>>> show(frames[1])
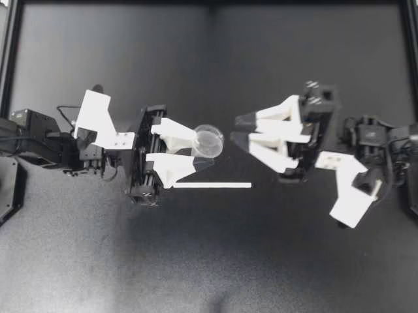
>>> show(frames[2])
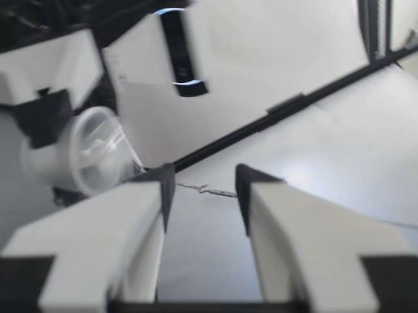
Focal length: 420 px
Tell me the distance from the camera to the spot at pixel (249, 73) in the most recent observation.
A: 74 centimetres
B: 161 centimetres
A
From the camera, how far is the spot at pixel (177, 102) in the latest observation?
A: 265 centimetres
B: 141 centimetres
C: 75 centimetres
C
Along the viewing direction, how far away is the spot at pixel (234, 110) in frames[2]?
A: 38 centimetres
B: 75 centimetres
B
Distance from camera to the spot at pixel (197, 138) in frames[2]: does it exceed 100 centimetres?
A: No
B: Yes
A
